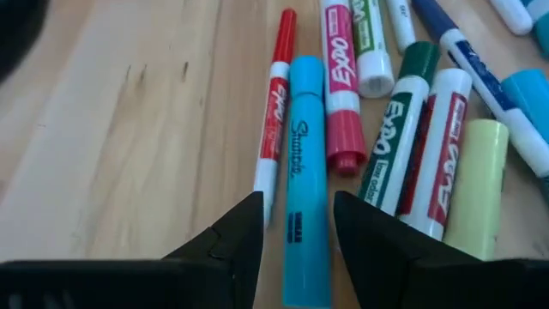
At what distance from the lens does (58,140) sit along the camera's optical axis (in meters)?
0.15

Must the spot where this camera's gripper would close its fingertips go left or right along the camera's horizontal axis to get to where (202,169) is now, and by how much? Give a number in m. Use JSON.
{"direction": "left", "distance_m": 0.047}

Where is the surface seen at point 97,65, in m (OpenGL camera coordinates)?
(-0.115, 0.059, -0.177)

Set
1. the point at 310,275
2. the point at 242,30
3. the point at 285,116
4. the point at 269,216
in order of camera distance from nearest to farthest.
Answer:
the point at 310,275 → the point at 269,216 → the point at 285,116 → the point at 242,30

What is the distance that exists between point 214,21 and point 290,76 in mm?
83

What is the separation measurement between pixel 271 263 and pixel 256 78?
0.10m

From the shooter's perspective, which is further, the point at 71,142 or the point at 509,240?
the point at 71,142

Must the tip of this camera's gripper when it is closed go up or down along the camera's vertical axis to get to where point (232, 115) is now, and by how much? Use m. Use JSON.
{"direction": "up", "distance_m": 0.042}

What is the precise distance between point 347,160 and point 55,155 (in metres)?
0.15

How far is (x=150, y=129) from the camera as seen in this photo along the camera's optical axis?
0.15 m

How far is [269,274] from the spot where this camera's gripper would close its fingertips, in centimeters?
3.3

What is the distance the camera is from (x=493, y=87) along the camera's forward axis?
133mm

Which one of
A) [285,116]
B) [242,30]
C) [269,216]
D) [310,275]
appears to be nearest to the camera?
[310,275]

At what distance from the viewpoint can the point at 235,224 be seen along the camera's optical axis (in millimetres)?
76

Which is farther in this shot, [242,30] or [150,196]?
[242,30]

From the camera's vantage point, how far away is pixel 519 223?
118mm

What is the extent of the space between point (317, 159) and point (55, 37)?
0.21 metres

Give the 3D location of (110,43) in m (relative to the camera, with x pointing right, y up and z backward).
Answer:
(-0.113, 0.077, -0.187)

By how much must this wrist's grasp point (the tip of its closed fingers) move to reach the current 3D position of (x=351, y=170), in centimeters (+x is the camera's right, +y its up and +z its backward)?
(2.3, 1.3, -1.4)

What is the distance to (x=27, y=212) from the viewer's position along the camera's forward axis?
13.4cm

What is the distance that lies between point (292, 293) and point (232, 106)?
10.1 cm

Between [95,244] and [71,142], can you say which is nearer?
[95,244]

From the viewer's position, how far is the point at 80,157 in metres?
0.15

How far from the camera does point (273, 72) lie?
0.498 ft

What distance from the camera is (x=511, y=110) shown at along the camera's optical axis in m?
0.13

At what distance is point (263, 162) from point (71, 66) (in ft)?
0.49

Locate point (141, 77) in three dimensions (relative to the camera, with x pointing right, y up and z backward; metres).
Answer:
(-0.083, 0.049, -0.170)
